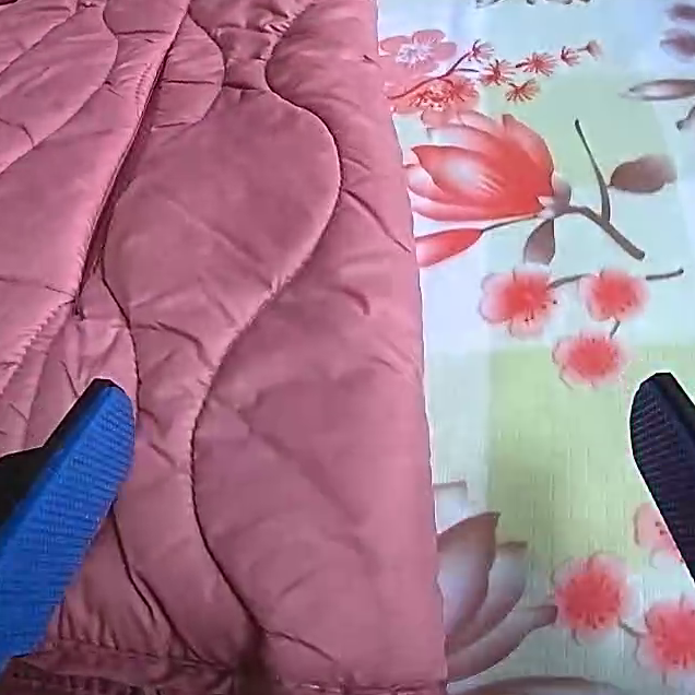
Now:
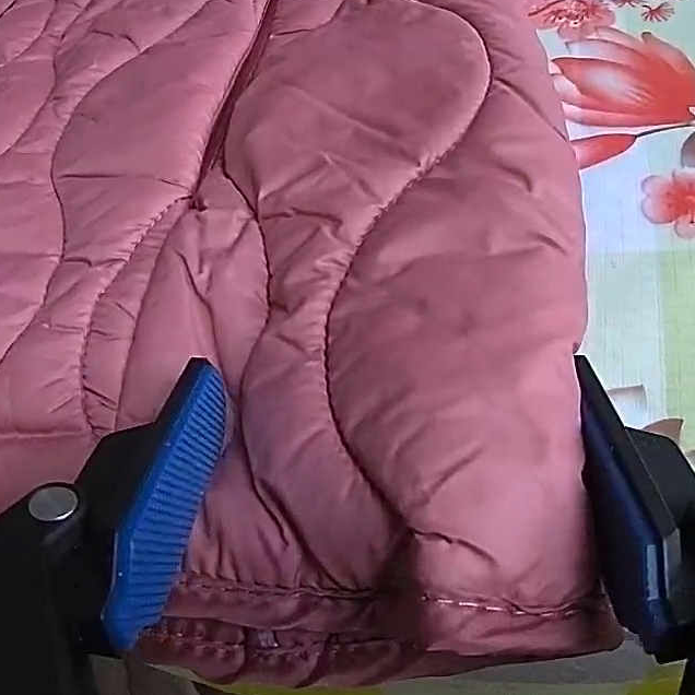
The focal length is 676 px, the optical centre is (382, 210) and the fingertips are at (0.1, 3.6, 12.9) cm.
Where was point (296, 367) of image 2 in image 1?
[167, 478]
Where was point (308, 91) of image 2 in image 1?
[177, 199]
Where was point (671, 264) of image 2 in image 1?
[502, 364]
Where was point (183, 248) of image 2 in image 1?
[65, 355]
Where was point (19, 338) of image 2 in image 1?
out of view
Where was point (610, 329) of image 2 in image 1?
[439, 429]
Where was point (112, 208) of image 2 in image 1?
[7, 311]
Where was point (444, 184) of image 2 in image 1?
[292, 308]
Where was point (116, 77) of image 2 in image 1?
[12, 173]
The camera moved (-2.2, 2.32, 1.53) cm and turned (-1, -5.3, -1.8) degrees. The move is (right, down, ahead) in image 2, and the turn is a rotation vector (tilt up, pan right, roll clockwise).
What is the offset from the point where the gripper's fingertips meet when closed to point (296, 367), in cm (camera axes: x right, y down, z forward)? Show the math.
In image 1: (167, 478)
Lens distortion: too large to triangulate
Depth ≈ 11.6 cm
Right of the camera = (x - centre x) × depth / focal length = (296 - 382) × 11.6 / 676 = -1.5 cm
Down from the camera = (y - centre y) × depth / focal length = (367 - 210) × 11.6 / 676 = 2.7 cm
Offset = (right, down, depth) - fingertips = (-1.5, 2.7, 11.6) - (0.1, 3.6, 12.9) = (-1.6, -0.9, -1.3) cm
Between the fingers? maybe
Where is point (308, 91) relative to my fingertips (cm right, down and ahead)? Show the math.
In image 1: (177, 199)
Lens distortion: small
With the camera's turn undone = (177, 199) rotated by (1, 5.3, 1.8) degrees = (244, 182)
Shift in y = 182 - 91 = 91 px
Pixels from centre = 182 - 210 = -28 px
Depth = (focal length × move down - pixels from centre × move ahead) / shift = (676 × 2.32 - (-28) × 1.53) / 91 = (1568.32 - (-42.84)) / 91 = 1611.16 / 91 = 17.7 cm
Right of the camera = (x - centre x) × depth / focal length = (308 - 382) × 17.7 / 676 = -1.9 cm
Down from the camera = (y - centre y) × depth / focal length = (91 - 210) × 17.7 / 676 = -3.1 cm
Offset = (right, down, depth) - fingertips = (-1.9, -3.1, 17.7) - (0.1, 3.6, 12.9) = (-2.0, -6.7, 4.8) cm
Between the fingers? no
